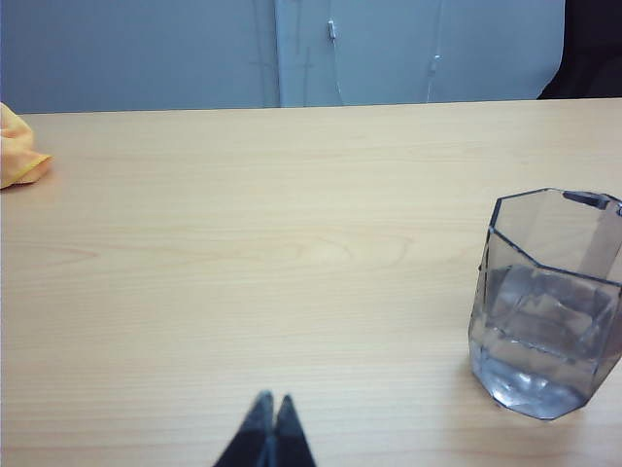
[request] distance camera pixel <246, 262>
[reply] 35.8 cm
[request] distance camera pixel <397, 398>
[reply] 25.0 cm
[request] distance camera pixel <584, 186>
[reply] 45.6 cm
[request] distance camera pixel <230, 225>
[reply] 40.5 cm
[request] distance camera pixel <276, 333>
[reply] 29.3 cm
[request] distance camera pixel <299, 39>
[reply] 166.1 cm
